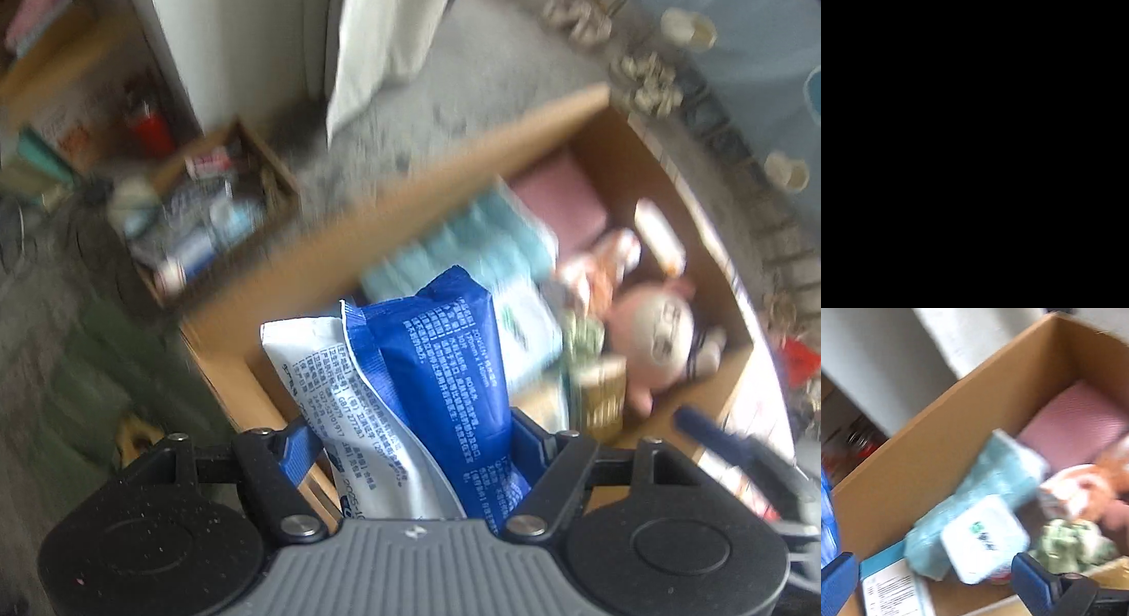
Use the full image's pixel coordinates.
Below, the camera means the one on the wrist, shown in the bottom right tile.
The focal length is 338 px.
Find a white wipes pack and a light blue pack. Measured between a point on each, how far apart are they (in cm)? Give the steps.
White wipes pack: pixel (982, 539), depth ~ 28.3 cm
Light blue pack: pixel (996, 480), depth ~ 32.3 cm
Difference in the image plane ~ 5.4 cm
Depth difference = 32.3 - 28.3 = 4.0 cm
Straight-line distance = sqrt(difference in the image plane**2 + depth difference**2) = sqrt(5.4**2 + 4.0**2) = 6.7 cm
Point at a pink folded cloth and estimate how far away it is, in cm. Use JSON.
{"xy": [1077, 422], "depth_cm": 32.0}
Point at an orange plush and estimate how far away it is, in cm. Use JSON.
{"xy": [1104, 480], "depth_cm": 27.0}
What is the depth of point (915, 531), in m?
0.350
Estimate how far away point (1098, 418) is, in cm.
31.0
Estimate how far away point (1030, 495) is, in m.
0.312
